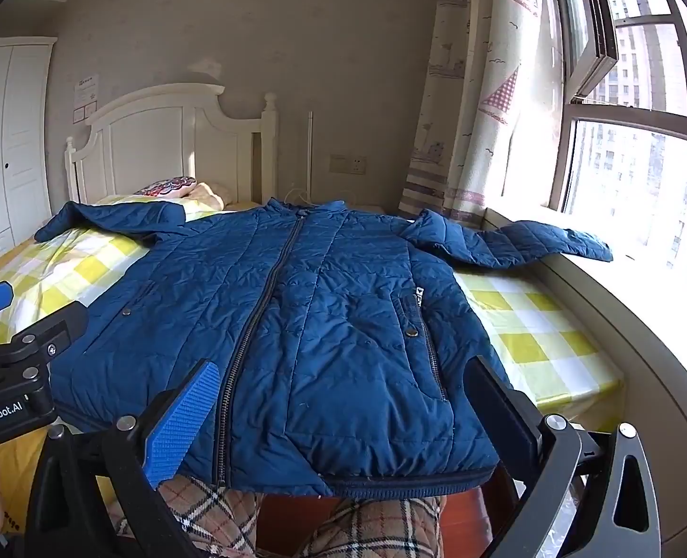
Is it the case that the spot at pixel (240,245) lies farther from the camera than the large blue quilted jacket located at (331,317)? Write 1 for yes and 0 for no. 1
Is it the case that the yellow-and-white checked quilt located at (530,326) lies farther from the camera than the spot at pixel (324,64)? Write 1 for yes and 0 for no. 0
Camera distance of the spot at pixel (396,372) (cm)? approximately 24 centimetres
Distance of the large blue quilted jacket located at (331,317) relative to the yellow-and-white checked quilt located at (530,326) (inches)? approximately 11 inches
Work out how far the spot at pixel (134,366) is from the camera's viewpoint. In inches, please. approximately 8 inches
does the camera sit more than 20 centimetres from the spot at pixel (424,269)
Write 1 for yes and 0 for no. 1
